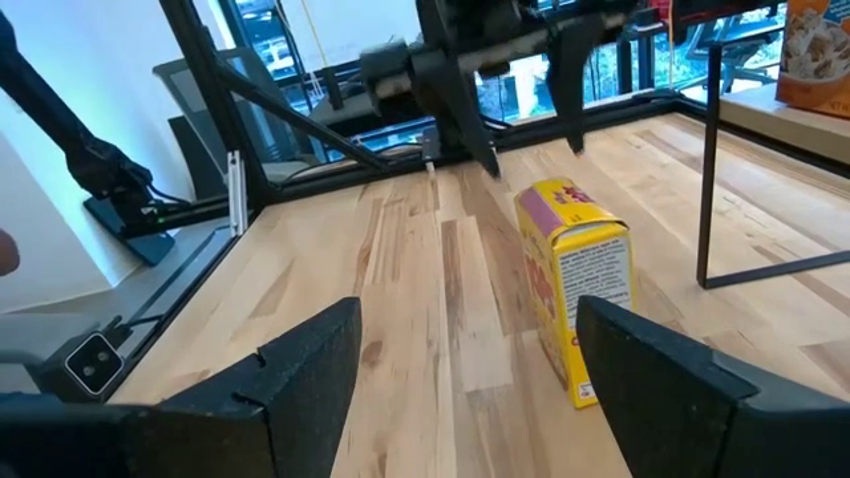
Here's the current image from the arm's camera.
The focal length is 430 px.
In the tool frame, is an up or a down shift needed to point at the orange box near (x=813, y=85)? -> up
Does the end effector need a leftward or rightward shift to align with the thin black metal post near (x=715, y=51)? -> right
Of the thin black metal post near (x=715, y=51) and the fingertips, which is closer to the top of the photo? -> the thin black metal post near (x=715, y=51)
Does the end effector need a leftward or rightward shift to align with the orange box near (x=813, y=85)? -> right
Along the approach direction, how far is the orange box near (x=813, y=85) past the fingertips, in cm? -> 12.8
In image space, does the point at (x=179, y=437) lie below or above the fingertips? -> below
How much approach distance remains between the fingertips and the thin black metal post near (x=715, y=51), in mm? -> 185
